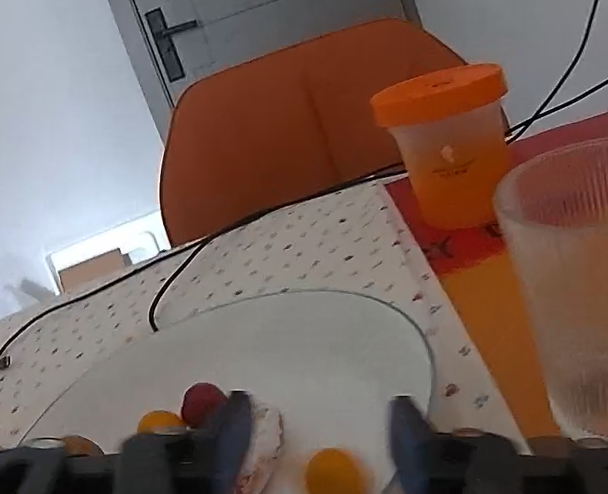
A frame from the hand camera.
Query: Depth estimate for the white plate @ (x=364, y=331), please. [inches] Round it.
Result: That's 11 in.
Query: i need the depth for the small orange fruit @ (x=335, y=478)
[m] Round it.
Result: About 0.19 m.
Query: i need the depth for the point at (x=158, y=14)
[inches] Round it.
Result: The depth is 64 in.
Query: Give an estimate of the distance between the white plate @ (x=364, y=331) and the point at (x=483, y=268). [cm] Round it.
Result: approx 12 cm
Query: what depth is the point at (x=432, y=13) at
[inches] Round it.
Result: Around 62 in.
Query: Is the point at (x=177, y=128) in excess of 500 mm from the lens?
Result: yes
